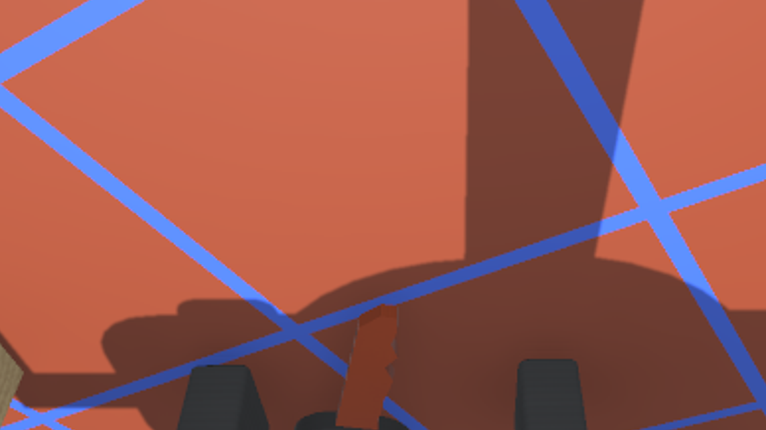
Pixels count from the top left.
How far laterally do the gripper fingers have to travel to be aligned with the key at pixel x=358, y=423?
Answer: 0.5 cm left.
